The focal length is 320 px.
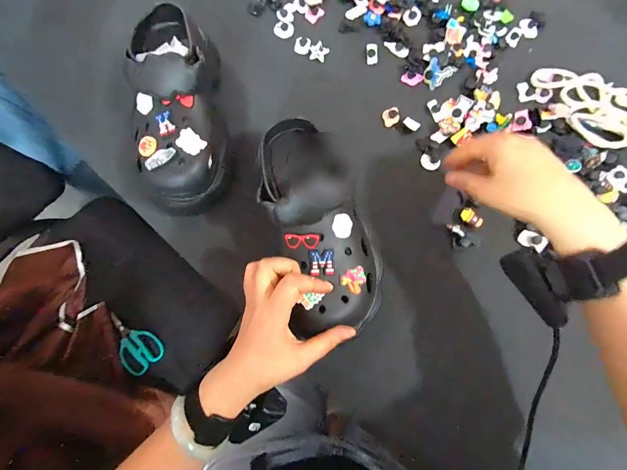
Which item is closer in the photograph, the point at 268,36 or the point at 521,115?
the point at 521,115

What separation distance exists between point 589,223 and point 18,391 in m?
0.88

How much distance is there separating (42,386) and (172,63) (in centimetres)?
66.4

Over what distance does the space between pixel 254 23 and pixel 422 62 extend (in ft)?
0.80

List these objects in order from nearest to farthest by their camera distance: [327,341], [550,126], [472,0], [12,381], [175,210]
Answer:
[327,341], [175,210], [550,126], [472,0], [12,381]

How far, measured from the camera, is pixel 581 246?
0.780 ft

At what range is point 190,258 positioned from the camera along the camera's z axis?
41.4 centimetres

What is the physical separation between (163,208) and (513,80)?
0.49 meters

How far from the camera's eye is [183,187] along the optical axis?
1.168 feet

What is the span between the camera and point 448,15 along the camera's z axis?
17.81 inches

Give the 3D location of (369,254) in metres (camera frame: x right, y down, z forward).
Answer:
(0.059, 0.020, 0.336)

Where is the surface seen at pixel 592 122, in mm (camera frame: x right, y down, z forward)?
(358, -145, 409)

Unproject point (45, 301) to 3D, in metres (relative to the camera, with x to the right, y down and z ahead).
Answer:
(-0.559, 0.140, 0.665)

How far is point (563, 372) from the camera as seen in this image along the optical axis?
1.146 feet

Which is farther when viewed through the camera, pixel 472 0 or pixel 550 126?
pixel 472 0

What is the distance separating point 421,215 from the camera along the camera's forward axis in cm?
40.4

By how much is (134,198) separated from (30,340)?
19.12 inches

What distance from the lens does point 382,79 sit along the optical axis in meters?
0.44

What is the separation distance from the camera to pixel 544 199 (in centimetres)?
25.6

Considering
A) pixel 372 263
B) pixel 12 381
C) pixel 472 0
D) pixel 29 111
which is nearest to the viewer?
pixel 372 263

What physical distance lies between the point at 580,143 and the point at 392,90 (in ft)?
0.81

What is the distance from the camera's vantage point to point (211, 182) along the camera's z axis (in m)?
0.36

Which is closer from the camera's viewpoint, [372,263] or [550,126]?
[372,263]
